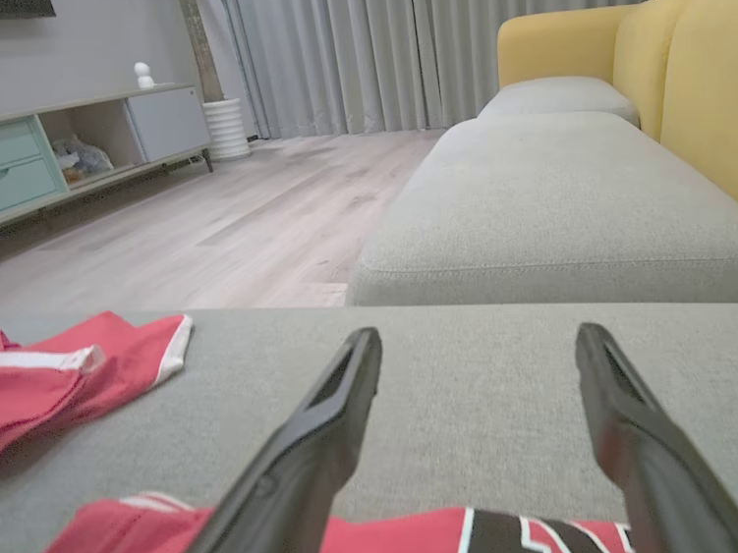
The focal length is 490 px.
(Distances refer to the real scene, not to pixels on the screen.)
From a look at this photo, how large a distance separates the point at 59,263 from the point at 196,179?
3.896 ft

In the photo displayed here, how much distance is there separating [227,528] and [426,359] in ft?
0.883

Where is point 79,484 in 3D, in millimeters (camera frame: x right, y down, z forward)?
(-153, 112, 284)

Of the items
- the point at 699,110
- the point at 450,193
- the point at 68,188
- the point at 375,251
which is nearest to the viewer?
the point at 375,251

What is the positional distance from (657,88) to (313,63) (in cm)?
289.2

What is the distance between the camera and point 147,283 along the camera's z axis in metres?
1.647

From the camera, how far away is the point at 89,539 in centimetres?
18.2

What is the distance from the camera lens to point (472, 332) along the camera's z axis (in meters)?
0.358

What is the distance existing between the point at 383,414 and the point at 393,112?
3699mm

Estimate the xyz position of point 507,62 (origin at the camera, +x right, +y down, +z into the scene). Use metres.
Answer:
(0.763, -1.193, 2.639)

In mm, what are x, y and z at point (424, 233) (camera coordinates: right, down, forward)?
(73, -57, 639)

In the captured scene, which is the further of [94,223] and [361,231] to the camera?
[94,223]

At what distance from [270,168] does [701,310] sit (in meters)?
2.902

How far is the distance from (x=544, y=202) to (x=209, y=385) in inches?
18.89

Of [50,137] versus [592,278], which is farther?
[50,137]

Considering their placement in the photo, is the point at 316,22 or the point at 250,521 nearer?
the point at 250,521

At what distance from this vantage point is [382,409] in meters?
0.286

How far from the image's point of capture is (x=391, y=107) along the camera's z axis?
372.0 cm

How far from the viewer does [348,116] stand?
3863mm

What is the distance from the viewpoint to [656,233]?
52.6cm

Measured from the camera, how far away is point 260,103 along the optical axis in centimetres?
403.4

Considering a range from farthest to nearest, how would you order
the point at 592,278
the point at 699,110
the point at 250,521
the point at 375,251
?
1. the point at 699,110
2. the point at 375,251
3. the point at 592,278
4. the point at 250,521

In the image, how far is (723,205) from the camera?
571 millimetres
